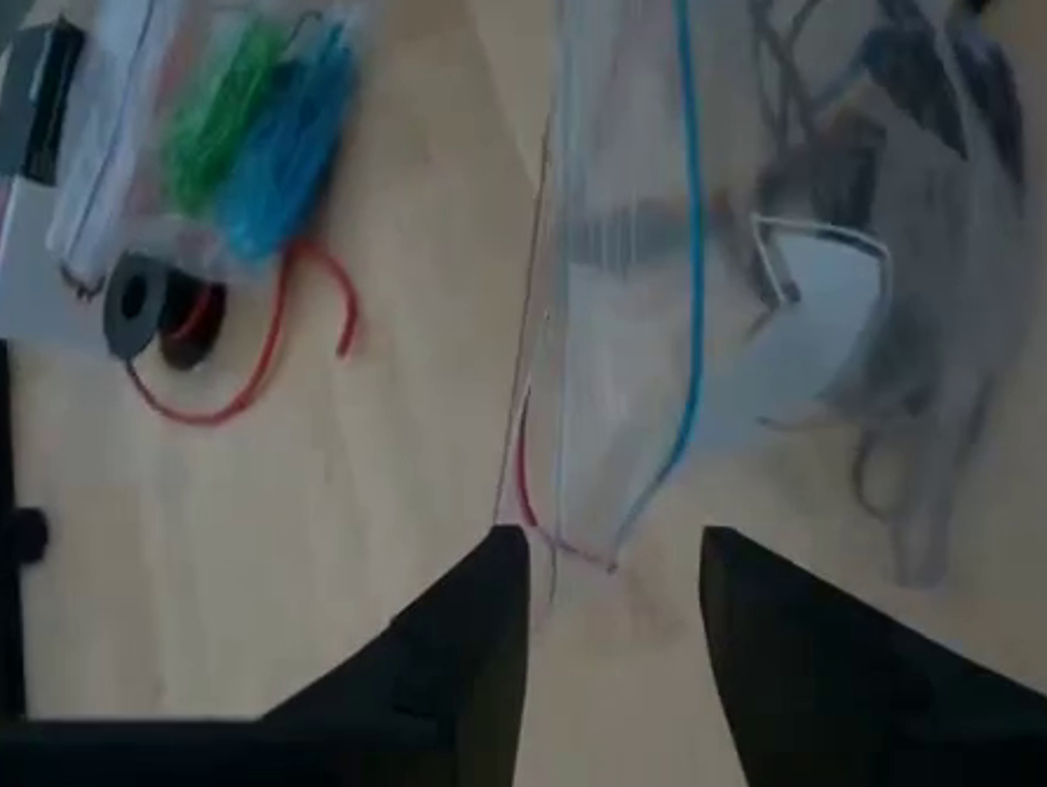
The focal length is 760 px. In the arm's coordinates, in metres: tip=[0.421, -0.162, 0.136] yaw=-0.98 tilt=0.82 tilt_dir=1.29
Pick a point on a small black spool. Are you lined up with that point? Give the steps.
Small black spool: at (156, 294)
Spot straight below the gripper: (857, 590)
Error right in the picture ≈ -0.327 m
Error up in the picture ≈ 0.158 m
Picture right, in the arm's axes = (cos(yaw), sin(yaw)) = (cos(-0.98), sin(-0.98)) = (0.557, -0.830)
Picture up, in the arm's axes = (-sin(yaw), cos(yaw)) = (0.830, 0.557)
Move = error right * picture right + error up * picture up = -0.327 * (0.557, -0.830) + 0.158 * (0.830, 0.557) = (-0.051, 0.359) m
New position = tip + move = (0.421, -0.162) + (-0.051, 0.359) = (0.370, 0.197) m
Distance to move = sqrt((-0.051)^2 + 0.359^2) = 0.363 m
Lined up (within 0.02 m)? 0.363 >= 0.02, so no
